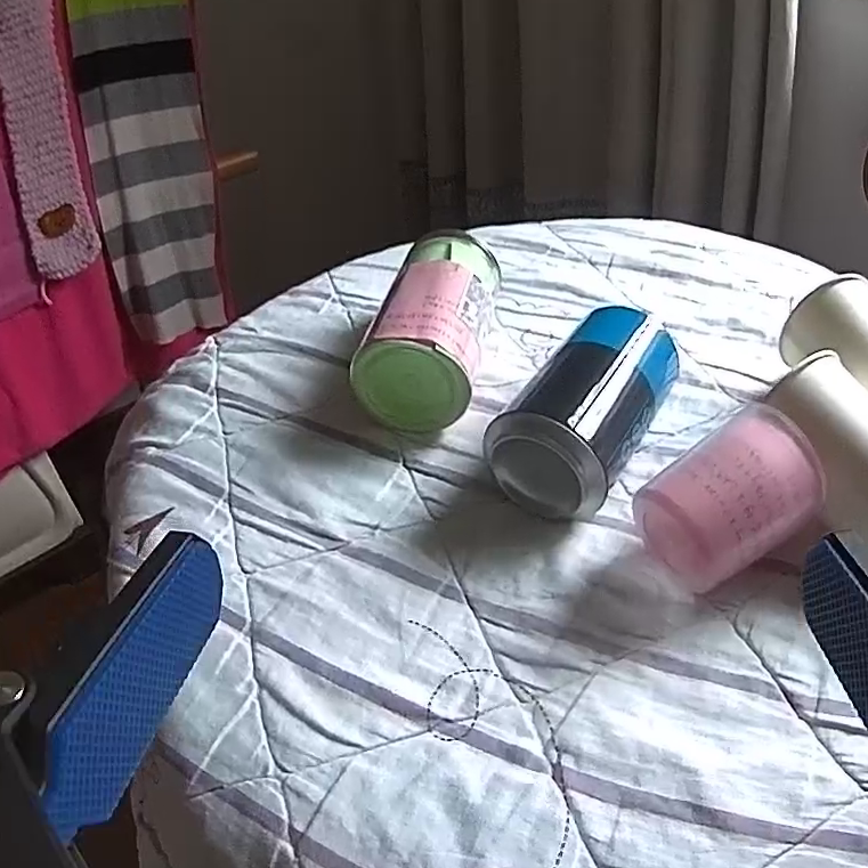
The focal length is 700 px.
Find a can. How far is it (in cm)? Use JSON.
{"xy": [564, 440], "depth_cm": 30.2}
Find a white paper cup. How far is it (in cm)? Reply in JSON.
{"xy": [842, 317], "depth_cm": 36.3}
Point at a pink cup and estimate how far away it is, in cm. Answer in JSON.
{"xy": [740, 492], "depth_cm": 27.0}
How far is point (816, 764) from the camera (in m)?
0.208
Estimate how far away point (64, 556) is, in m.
1.063
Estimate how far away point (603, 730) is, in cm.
23.1
